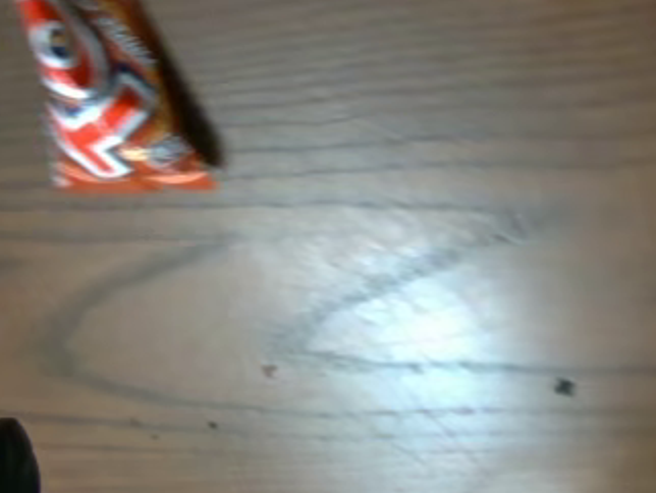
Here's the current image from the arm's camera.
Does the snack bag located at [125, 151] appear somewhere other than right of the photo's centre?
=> Yes
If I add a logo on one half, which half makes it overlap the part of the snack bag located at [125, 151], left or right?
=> Left
